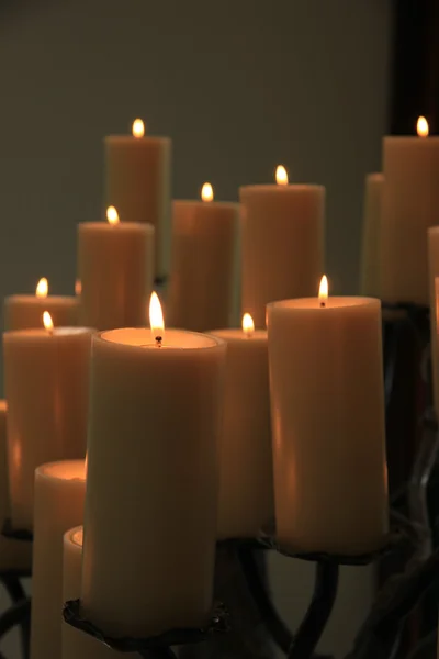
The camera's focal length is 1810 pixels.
| longest side of the candle top rim at (150, 342) (centimetres) | 7 |
| longest side of the candle flame at (156, 319) (centimetres) | 3 |
| longest side of the lit candle at (150, 479) (centimetres) | 18 |
| grip width for the lit candle at (150, 479) (centimetres) | 7 |
